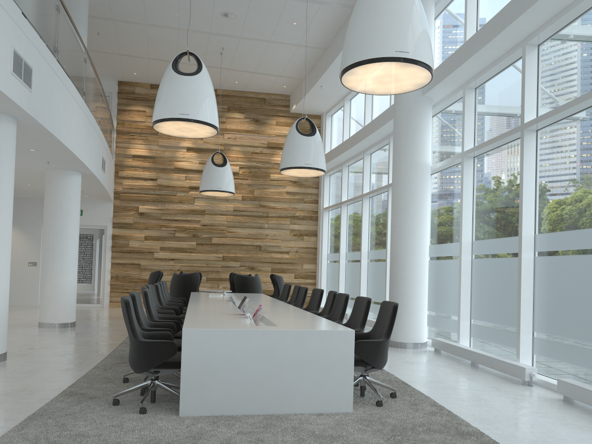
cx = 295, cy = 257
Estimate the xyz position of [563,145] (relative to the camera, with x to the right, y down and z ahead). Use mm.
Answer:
(3113, -1296, 5956)

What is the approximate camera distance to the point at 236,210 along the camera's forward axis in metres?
15.6

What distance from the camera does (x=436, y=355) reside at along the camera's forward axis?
8.00 m

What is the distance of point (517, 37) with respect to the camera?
6487mm

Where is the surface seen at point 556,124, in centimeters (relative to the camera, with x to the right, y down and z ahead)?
(310, -159, 611)

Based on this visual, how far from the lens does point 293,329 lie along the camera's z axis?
4.49 m

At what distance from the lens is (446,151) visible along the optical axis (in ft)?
29.5

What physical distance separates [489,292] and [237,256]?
9.32 metres

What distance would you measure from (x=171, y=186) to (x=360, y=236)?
5965 mm

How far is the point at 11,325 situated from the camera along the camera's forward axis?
10.1 m

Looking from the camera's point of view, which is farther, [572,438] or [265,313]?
[265,313]

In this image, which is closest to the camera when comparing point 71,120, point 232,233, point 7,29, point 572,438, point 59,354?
point 572,438

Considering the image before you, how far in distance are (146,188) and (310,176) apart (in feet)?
23.3

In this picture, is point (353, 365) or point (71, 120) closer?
point (353, 365)

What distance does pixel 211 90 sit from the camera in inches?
265

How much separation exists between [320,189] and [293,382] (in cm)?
1189

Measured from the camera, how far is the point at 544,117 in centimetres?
607

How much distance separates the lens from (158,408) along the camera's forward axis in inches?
176

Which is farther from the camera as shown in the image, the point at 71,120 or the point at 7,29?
the point at 71,120

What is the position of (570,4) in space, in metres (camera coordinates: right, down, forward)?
(3.03, -2.80, 5.67)

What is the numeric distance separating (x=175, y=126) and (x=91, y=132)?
4.09m

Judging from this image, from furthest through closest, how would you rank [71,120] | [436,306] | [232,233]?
[232,233] > [436,306] > [71,120]

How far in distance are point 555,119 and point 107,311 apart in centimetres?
1170
